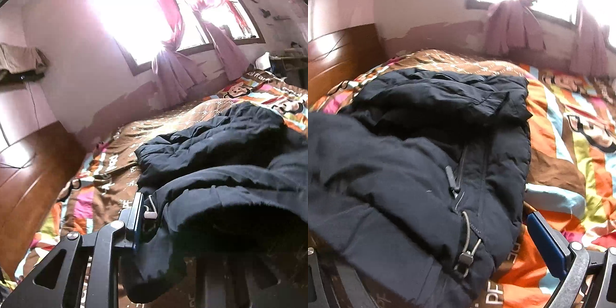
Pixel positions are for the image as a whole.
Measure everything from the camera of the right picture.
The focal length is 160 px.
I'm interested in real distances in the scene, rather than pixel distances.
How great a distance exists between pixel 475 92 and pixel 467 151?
167 mm

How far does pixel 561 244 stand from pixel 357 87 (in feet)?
2.989

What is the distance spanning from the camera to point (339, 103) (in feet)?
1.843

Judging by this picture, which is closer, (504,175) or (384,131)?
(504,175)

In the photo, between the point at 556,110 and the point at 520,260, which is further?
the point at 556,110

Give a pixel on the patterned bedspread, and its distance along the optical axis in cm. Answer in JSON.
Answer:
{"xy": [593, 169], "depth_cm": 34.1}

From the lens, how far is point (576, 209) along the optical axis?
8.65 inches

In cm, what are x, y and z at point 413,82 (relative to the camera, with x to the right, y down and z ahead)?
(-12.4, -18.6, 36.4)

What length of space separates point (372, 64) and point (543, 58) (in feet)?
4.726

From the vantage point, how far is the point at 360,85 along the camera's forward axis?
63.0 centimetres

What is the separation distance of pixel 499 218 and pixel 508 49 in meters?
1.178

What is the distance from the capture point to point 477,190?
21.3 centimetres

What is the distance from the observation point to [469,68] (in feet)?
2.025

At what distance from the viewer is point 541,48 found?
0.882m

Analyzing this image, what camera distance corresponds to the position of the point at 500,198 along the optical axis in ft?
0.683

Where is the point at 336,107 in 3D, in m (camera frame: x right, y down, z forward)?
(-0.589, -0.240, 0.547)

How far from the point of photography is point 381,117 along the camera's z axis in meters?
0.301

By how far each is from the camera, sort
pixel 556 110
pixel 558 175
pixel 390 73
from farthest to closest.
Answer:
pixel 390 73
pixel 556 110
pixel 558 175
